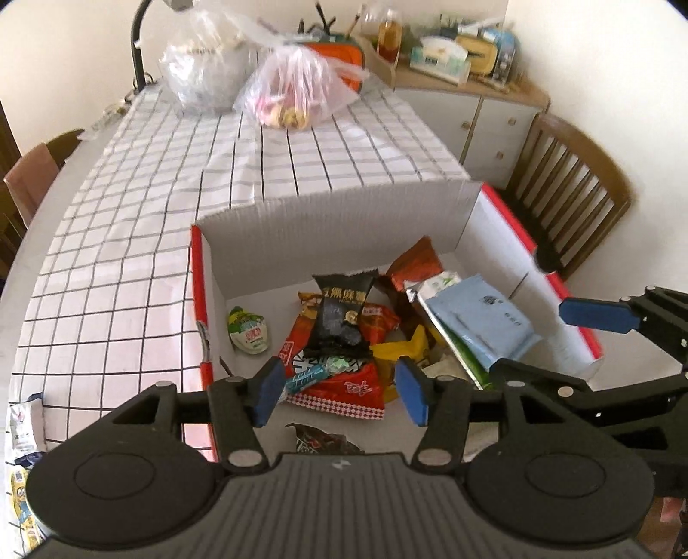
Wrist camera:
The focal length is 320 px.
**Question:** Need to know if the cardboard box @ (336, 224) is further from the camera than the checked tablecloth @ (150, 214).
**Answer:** nope

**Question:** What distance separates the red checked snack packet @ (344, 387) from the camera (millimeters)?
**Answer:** 250

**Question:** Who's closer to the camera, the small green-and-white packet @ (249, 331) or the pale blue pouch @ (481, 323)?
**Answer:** pale blue pouch

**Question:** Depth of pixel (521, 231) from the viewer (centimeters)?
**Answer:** 25.7

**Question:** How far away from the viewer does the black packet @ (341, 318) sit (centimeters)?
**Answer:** 24.6

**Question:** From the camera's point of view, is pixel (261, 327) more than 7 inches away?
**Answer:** yep

